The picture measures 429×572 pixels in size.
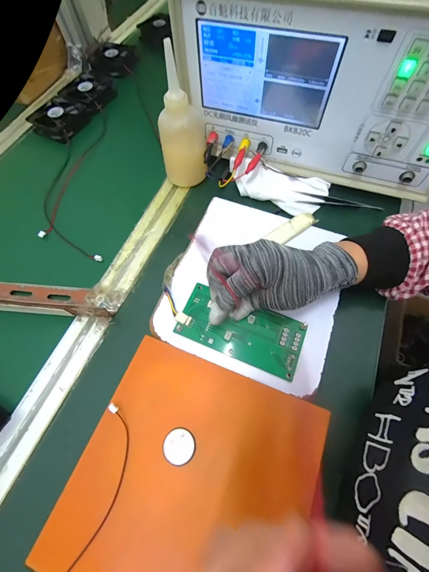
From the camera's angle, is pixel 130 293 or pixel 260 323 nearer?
pixel 260 323

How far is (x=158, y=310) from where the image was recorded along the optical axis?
0.986 feet

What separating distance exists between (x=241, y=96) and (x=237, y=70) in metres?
0.027

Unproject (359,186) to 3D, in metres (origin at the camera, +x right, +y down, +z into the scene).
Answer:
(0.202, -0.140, 0.363)

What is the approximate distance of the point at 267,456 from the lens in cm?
22.4

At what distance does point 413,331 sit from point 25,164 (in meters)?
1.135

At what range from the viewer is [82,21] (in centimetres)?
51.8

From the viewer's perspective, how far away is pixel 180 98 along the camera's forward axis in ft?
1.018

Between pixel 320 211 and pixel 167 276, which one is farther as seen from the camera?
pixel 320 211

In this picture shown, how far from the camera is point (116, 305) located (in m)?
0.323

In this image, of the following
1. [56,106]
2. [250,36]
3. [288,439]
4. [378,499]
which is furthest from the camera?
[56,106]

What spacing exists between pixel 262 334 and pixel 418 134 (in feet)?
0.929

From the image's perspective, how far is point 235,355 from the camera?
10.90 inches

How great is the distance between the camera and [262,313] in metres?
0.292

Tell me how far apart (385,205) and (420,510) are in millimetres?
338

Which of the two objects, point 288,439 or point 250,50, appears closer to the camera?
point 288,439

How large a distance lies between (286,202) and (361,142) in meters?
0.110

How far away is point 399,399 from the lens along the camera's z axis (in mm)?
217

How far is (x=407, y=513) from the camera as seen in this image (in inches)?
6.58

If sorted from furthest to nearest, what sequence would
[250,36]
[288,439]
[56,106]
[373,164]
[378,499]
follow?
[56,106], [373,164], [250,36], [288,439], [378,499]

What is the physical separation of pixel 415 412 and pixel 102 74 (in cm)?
74.8

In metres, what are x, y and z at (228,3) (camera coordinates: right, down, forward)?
(0.014, -0.278, 0.256)

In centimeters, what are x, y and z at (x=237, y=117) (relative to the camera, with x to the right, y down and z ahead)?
(3.1, -22.8, 35.2)
